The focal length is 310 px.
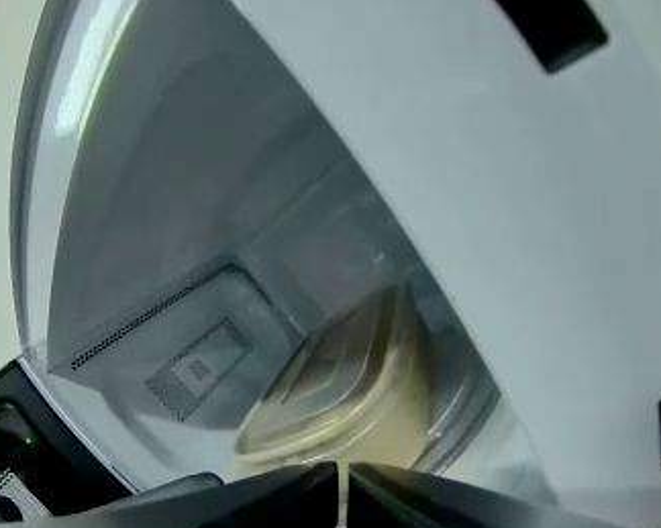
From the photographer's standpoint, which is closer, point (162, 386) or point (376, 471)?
point (376, 471)

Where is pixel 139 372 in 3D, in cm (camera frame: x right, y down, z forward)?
(-18.6, 9.8, 25.8)

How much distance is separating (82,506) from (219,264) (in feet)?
0.95

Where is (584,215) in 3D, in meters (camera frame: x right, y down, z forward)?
(0.032, -0.007, 0.033)

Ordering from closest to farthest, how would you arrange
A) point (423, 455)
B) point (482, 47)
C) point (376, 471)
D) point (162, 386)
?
point (482, 47)
point (376, 471)
point (423, 455)
point (162, 386)

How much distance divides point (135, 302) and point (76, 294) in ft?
0.44

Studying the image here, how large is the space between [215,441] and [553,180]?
1.101ft

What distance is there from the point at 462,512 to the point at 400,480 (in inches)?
0.95

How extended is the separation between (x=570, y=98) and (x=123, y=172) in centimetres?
11.2

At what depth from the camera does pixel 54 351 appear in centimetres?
16.4

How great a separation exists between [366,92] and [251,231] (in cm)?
34.2

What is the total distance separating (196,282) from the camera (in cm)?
33.9

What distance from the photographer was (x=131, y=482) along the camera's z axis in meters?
0.19

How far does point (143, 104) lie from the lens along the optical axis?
71mm

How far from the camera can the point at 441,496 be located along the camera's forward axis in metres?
0.06

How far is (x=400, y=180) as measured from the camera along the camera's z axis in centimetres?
4.2

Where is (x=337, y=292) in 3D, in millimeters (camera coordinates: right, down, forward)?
(9, 35, 379)

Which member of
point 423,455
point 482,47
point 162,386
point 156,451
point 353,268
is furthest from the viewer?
point 353,268

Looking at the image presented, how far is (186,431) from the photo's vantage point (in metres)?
0.26

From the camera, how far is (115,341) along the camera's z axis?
0.24m

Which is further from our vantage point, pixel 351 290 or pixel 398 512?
pixel 351 290

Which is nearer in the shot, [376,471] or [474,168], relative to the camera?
[474,168]

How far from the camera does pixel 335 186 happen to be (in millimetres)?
329
